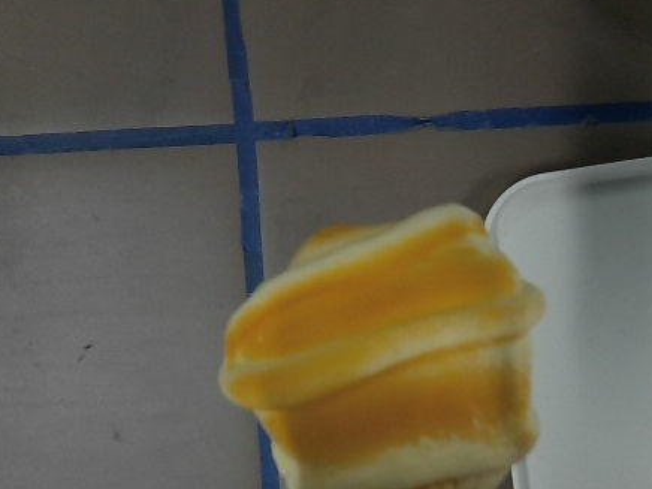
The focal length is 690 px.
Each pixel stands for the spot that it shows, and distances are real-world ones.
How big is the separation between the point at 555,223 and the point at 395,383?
0.26 m

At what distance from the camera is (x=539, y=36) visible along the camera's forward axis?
347 mm

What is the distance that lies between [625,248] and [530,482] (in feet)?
0.45

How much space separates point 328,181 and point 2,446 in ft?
0.77

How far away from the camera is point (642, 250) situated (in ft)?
1.17

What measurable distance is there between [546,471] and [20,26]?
363 millimetres

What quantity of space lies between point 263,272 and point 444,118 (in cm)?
12.4

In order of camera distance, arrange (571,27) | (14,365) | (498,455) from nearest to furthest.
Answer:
(498,455), (571,27), (14,365)

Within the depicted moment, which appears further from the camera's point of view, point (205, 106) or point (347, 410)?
point (205, 106)

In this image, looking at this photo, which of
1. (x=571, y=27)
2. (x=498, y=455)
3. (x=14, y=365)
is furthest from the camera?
(x=14, y=365)

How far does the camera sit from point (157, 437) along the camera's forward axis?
0.38 metres

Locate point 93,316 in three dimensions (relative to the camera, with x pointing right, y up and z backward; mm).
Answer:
(-125, -39, -376)

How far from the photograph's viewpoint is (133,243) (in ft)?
1.22

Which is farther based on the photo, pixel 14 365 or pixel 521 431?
pixel 14 365

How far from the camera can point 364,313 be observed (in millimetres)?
129

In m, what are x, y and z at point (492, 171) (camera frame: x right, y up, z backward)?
(0.086, 0.038, -0.356)

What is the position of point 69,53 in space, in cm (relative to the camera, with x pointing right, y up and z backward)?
(-13.0, 9.7, -36.0)

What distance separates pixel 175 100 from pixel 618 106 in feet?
0.74

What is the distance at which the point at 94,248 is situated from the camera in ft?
1.22

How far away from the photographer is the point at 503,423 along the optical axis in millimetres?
126

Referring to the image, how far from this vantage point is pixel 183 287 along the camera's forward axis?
372mm

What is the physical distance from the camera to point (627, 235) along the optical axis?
0.36 m

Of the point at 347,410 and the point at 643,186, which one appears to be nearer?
the point at 347,410
